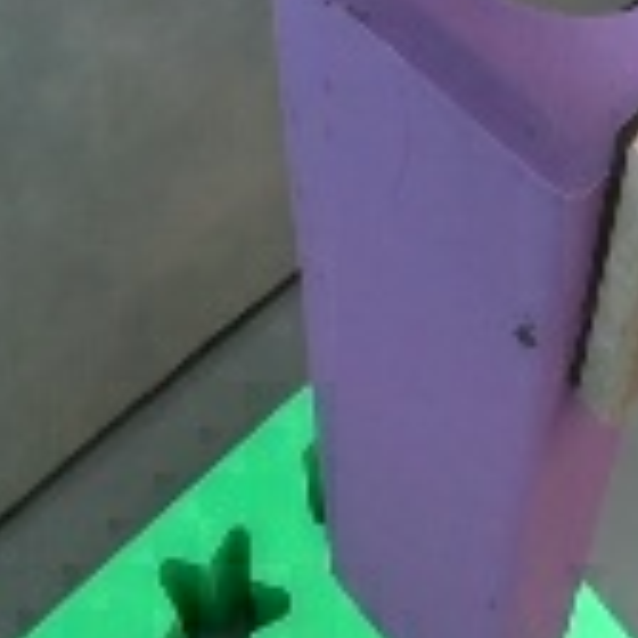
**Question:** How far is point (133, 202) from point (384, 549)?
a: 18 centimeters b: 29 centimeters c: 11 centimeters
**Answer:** b

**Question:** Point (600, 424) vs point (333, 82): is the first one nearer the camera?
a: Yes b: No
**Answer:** b

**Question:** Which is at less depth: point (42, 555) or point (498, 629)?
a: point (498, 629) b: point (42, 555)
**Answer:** a

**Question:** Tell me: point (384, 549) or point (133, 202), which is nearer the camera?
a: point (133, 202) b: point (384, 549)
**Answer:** b

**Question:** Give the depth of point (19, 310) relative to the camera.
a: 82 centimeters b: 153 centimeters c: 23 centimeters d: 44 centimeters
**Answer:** d

